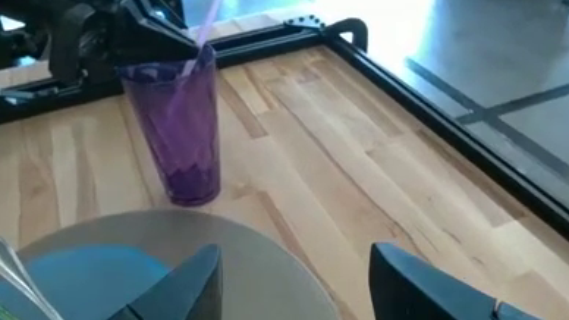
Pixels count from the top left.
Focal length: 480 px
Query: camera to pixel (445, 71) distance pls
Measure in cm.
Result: 245.7 centimetres
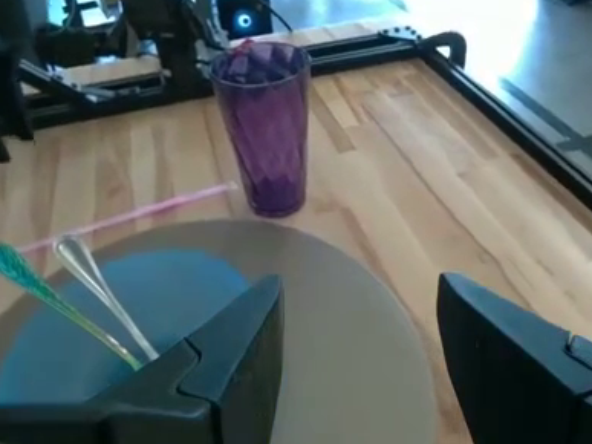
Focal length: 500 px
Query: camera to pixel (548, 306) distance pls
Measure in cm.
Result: 41.0 centimetres
